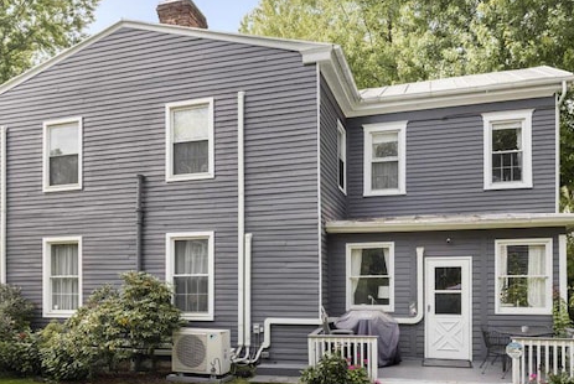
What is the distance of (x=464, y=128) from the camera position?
1121cm

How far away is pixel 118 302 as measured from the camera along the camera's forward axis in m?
8.72

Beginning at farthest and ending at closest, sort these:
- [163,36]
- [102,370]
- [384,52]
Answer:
1. [384,52]
2. [163,36]
3. [102,370]

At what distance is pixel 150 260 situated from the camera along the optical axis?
989 cm

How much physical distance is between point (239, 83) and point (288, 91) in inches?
40.7

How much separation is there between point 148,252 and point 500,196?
24.9 ft

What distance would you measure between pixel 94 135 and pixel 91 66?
5.22ft

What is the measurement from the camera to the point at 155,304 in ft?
28.2

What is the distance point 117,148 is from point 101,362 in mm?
4528

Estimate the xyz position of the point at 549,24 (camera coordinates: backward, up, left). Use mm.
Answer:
(-15852, 5128, -8040)

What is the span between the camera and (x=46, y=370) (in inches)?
331

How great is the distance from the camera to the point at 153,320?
842 cm

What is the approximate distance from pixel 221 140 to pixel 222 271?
8.57ft

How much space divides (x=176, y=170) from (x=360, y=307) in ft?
15.7

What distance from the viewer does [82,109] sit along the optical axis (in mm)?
10808

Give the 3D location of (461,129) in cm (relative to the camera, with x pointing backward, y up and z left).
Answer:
(-1122, 138, -387)

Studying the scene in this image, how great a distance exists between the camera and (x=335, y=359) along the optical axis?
780 centimetres

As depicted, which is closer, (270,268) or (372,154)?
(270,268)

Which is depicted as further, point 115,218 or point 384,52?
point 384,52

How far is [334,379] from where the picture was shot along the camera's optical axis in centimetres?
765

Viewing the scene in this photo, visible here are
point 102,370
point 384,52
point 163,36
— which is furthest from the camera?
point 384,52

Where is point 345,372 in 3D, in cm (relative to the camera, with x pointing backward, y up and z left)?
(-770, -288, -93)
